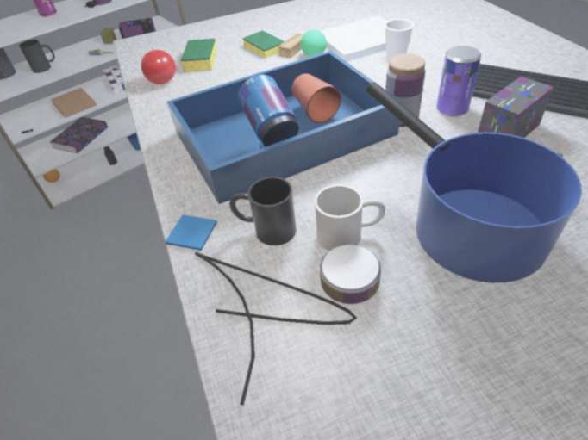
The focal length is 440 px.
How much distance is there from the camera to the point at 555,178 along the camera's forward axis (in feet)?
2.090

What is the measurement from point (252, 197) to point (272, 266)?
109 millimetres

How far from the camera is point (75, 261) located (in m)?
1.788

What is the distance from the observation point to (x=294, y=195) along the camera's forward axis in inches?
30.67

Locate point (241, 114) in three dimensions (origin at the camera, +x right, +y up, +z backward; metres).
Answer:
(-0.114, 0.231, -0.972)

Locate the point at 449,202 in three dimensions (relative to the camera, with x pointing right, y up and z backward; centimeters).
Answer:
(25.6, 2.8, -73.1)

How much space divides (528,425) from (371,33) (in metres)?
0.991

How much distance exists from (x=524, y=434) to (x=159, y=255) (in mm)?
1519

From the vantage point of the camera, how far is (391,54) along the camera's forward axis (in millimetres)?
1081

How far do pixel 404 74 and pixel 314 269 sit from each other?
1.353ft

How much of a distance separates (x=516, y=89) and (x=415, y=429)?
633 millimetres

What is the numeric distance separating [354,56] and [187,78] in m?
0.420

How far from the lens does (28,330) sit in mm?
1573

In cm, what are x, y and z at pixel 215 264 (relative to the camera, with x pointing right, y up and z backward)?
(-11.9, -6.8, -67.4)

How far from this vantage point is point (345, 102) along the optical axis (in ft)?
3.198

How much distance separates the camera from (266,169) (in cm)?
77.7

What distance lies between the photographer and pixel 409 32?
103.8cm

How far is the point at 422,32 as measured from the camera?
1.197 meters
